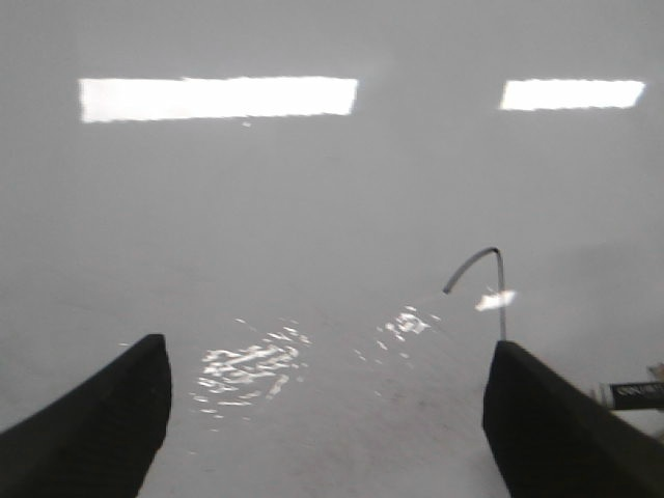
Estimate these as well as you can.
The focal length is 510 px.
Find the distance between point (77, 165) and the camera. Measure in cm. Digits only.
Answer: 26.2
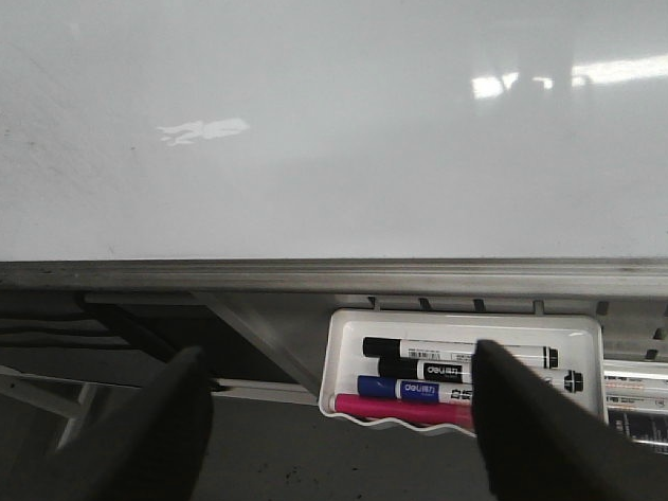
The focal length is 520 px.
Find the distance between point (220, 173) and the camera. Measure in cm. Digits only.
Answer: 28.7
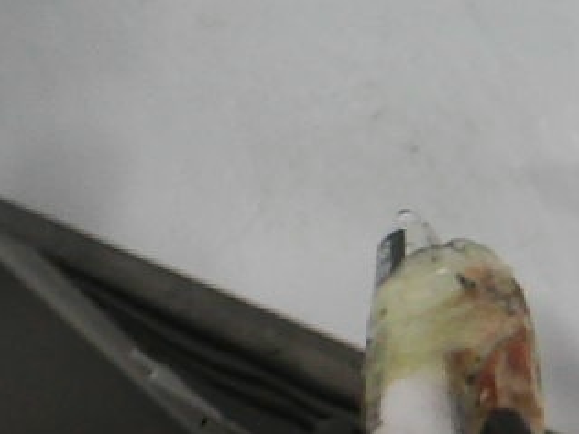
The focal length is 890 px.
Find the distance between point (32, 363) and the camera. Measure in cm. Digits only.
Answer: 111.3
